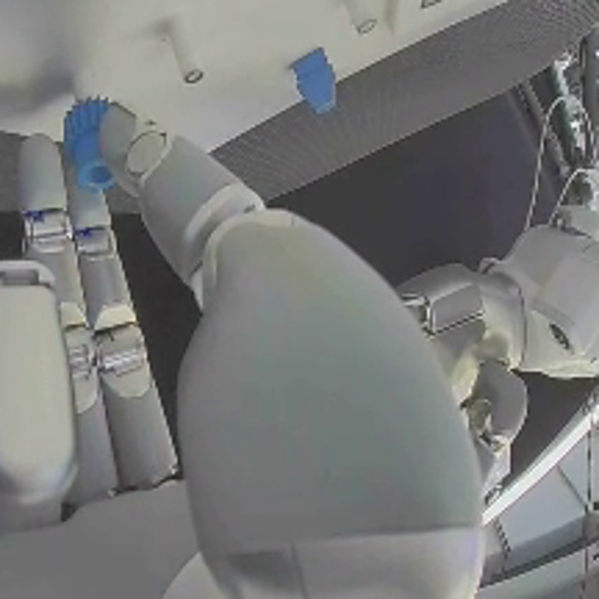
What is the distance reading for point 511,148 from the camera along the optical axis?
65.0cm

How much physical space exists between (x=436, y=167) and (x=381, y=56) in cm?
49.2

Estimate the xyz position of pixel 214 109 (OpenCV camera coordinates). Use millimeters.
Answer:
(-47, -90, 206)

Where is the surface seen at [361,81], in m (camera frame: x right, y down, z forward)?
(0.054, -0.133, 0.278)

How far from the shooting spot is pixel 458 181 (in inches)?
26.84

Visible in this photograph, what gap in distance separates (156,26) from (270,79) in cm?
9.7

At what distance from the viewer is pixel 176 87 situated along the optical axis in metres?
0.160

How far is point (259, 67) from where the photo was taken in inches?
7.16

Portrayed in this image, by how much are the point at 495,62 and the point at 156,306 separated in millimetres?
777

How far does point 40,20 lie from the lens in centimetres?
7.8

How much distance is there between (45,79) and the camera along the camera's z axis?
4.00 inches

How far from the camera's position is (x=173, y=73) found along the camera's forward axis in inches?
5.81

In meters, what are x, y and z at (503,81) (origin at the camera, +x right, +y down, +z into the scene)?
(0.317, -0.242, 0.497)

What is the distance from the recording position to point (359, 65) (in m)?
0.237

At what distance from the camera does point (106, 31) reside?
10.0 cm
